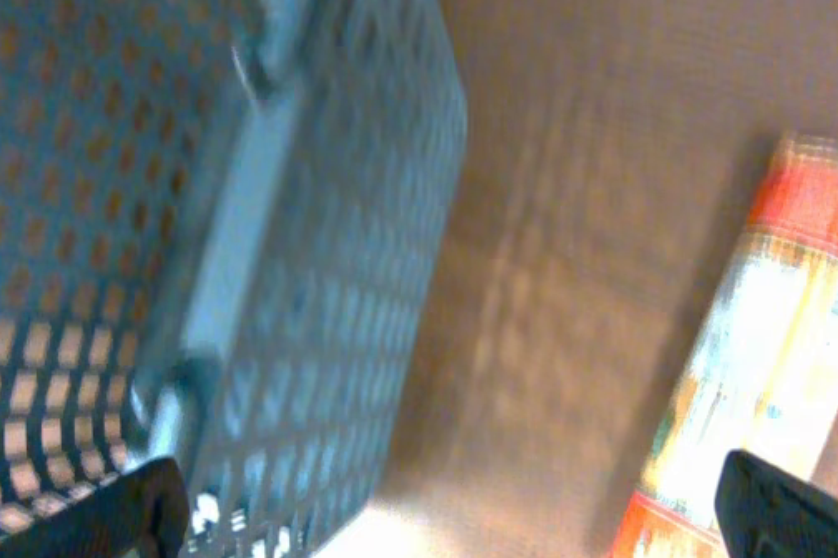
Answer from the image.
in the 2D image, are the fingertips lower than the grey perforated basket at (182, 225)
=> yes
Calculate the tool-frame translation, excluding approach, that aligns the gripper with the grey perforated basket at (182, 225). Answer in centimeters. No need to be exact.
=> left by 23, then down by 8
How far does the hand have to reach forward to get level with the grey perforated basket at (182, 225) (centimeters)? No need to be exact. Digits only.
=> 36
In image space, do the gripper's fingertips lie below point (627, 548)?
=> no
